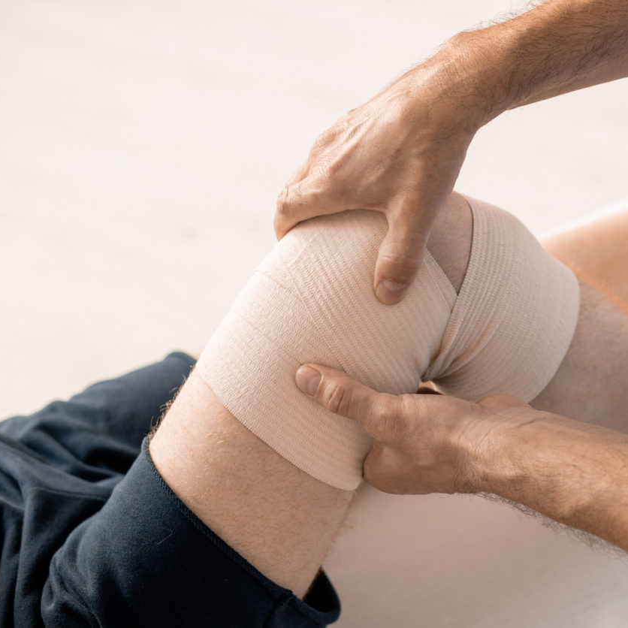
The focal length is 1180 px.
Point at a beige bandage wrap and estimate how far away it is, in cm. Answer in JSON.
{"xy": [385, 338], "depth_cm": 69.6}
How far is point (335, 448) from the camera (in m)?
0.70
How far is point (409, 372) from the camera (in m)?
0.71
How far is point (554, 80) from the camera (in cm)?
72.8
